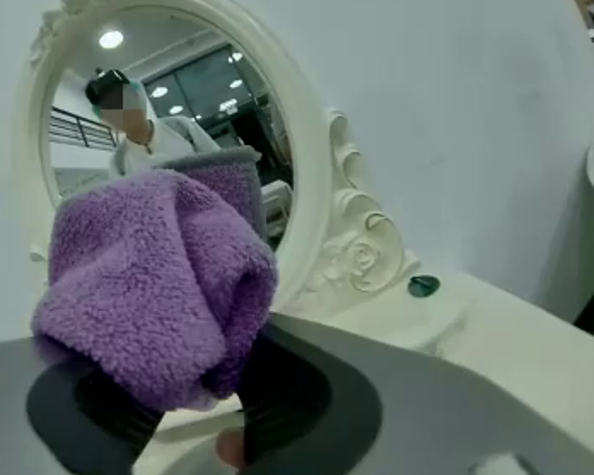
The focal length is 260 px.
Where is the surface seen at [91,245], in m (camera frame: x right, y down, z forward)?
(-0.064, 0.005, 0.065)

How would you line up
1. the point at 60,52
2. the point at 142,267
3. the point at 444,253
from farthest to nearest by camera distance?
the point at 444,253
the point at 60,52
the point at 142,267

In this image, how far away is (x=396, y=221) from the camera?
0.48 meters

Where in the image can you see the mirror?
(176,115)

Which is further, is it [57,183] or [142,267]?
[57,183]

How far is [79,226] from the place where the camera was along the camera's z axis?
0.209ft

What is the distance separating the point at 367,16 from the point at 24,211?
738 millimetres

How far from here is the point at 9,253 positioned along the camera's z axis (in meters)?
0.31

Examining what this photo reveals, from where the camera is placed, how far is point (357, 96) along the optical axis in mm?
406

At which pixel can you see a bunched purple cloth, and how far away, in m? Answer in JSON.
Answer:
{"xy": [159, 286], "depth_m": 0.065}

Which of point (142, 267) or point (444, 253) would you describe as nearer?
point (142, 267)

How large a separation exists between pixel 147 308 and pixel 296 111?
397 millimetres

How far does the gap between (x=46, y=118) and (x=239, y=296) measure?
536mm

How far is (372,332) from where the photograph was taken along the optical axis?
0.45m

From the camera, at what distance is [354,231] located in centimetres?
45.9

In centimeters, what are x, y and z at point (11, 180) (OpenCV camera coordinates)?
(-51.2, -8.2, 27.5)

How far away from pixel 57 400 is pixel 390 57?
56.2 centimetres

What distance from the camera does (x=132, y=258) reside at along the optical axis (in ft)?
0.21

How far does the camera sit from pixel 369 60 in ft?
1.31
